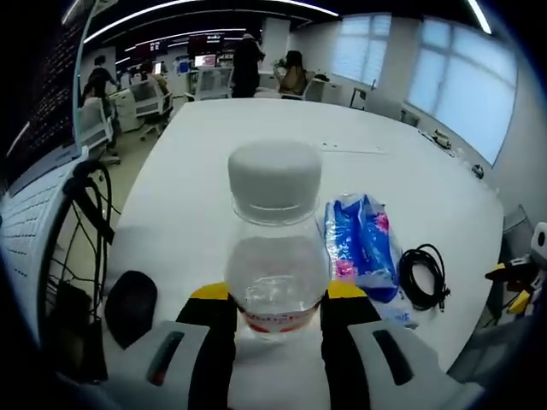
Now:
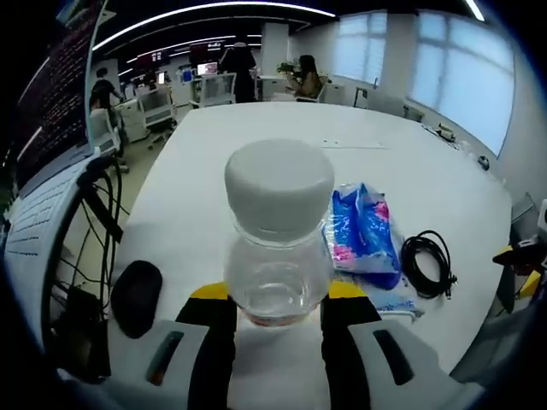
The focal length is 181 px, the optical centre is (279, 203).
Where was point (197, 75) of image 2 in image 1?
[194, 67]
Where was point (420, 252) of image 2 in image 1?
[417, 264]
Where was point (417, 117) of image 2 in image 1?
[413, 121]
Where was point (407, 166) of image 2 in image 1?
[405, 174]
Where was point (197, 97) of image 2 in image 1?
[192, 89]
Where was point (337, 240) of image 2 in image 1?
[339, 252]
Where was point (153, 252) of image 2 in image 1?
[147, 260]
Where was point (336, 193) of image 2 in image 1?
[337, 203]
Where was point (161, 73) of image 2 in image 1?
[158, 64]
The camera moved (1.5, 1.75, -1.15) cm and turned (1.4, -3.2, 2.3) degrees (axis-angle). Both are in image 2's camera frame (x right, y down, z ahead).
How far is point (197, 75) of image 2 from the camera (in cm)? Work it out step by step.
Same point in image 1: (194, 67)
Lens distortion: too large to triangulate
Depth ≈ 229.6 cm
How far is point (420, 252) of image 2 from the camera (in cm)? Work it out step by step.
Same point in image 1: (417, 264)
Lens distortion: too large to triangulate
Depth ≈ 21.9 cm
